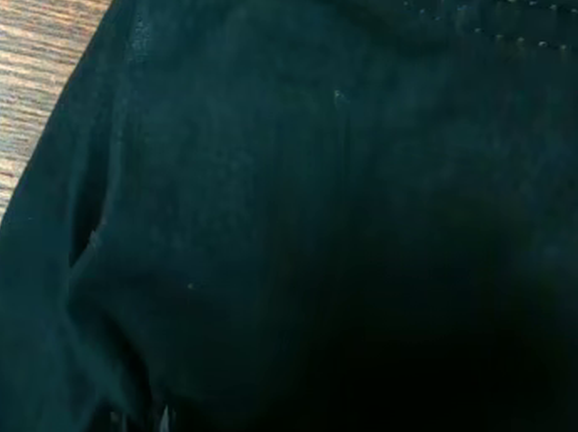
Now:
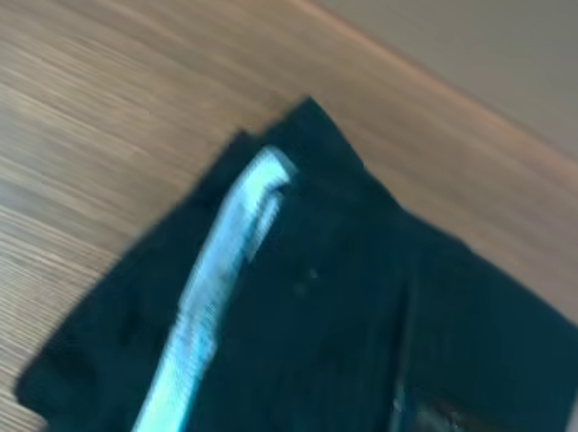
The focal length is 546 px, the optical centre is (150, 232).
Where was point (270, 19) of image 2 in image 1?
out of view
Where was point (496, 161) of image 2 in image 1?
out of view
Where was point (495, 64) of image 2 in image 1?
out of view
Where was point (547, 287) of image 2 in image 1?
out of view
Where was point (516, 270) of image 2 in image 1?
out of view
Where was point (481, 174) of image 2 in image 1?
out of view
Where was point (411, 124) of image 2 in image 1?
out of view
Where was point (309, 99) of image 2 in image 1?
out of view
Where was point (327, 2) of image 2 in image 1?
out of view
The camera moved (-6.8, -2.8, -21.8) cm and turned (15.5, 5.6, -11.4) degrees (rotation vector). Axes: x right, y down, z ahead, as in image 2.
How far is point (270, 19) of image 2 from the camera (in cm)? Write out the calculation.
Same point in image 1: out of view, so can't triangulate
Estimated depth ≈ 39.8 cm
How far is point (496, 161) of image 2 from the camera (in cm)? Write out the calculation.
Same point in image 1: out of view, so can't triangulate
Estimated depth ≈ 41.0 cm
